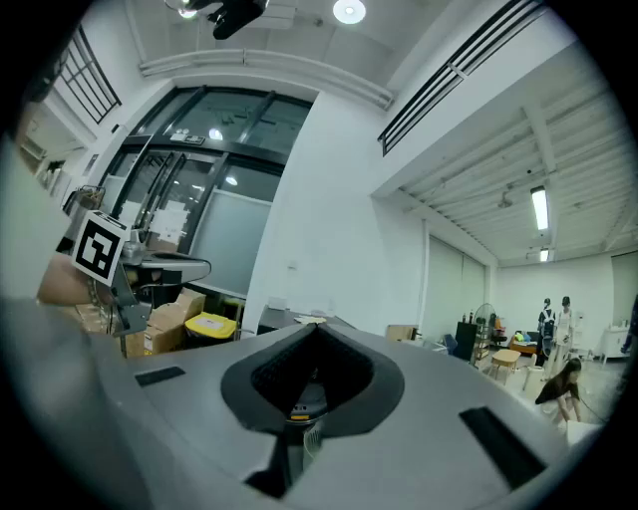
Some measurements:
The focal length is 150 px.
If I'm looking through this camera, how far away is the spot at pixel <389, 278>?
Roughly 1.86 m from the viewpoint.
Give the depth of the spot at pixel <375, 276> relative to the camera.
Around 1.80 m.
Estimate how far from the lens the spot at pixel <430, 325> is.
It's about 2.14 m away.
Guess how far the spot at pixel <235, 126> is from the lens.
I'd estimate 1.94 m.
